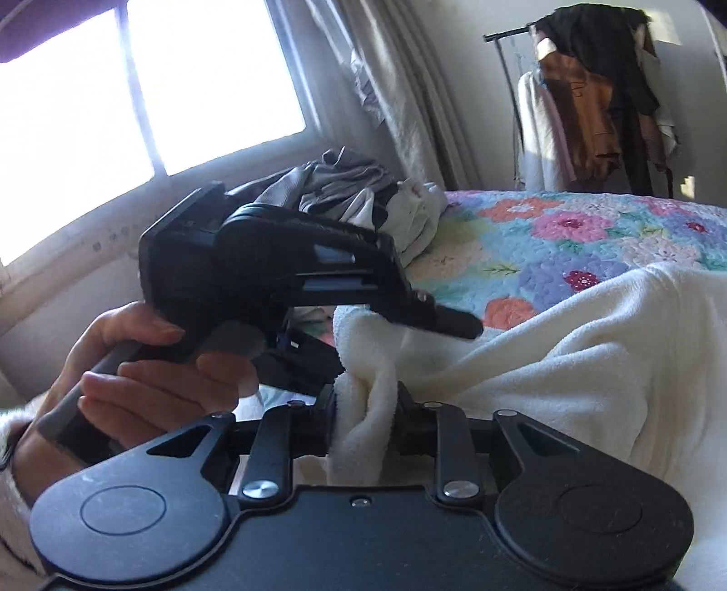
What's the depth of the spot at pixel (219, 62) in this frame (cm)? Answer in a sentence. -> The distance between the lens and the spot at pixel (219, 62) is 102.4 cm.
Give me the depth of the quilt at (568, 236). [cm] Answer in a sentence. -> The camera sees the quilt at (568, 236) at a depth of 45.9 cm.
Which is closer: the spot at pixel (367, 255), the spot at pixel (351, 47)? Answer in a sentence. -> Of the spot at pixel (367, 255) and the spot at pixel (351, 47), the camera is closer to the spot at pixel (367, 255).
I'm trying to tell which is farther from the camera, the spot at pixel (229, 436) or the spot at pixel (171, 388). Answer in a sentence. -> Of the two, the spot at pixel (229, 436) and the spot at pixel (171, 388), the farther is the spot at pixel (171, 388).
